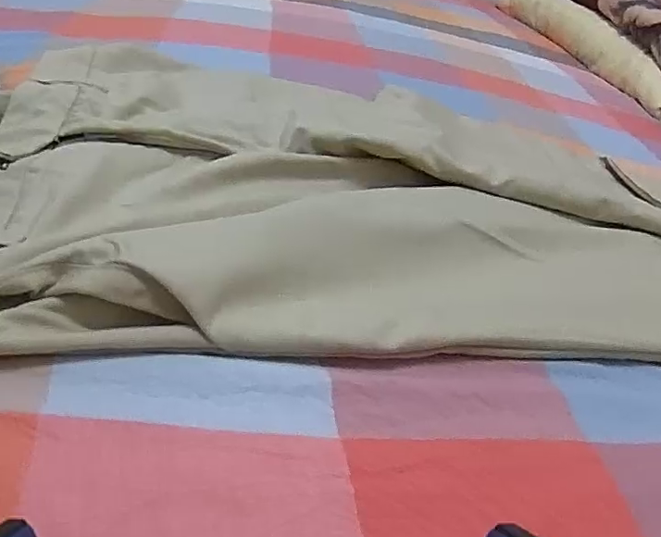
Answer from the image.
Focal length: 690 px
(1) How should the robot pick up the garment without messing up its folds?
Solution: Grip through all the folded layers and lift slowly so they stay together.
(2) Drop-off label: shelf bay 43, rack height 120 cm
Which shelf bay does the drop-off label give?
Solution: The label gives shelf bay 43.
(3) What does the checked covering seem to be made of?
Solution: Woven fabric, perhaps cotton
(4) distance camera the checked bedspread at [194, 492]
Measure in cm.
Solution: 20.0
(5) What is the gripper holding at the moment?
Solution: Nothing
